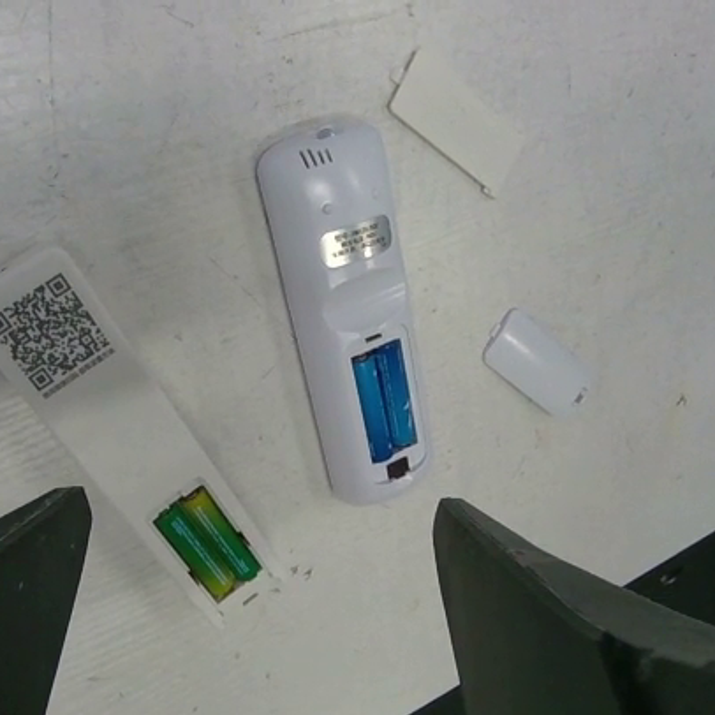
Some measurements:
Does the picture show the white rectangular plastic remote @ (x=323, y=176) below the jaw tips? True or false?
False.

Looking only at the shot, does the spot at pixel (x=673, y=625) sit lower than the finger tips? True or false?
True.

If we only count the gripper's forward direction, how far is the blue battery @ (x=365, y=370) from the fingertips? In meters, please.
Roughly 0.095 meters.

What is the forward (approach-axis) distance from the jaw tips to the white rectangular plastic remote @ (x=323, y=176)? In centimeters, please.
12.1 centimeters ahead.

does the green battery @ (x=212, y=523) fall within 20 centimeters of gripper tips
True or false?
True

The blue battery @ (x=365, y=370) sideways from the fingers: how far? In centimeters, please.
Just about 3.4 centimeters right.

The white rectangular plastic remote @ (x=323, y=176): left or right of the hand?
For the white rectangular plastic remote @ (x=323, y=176), it's right.

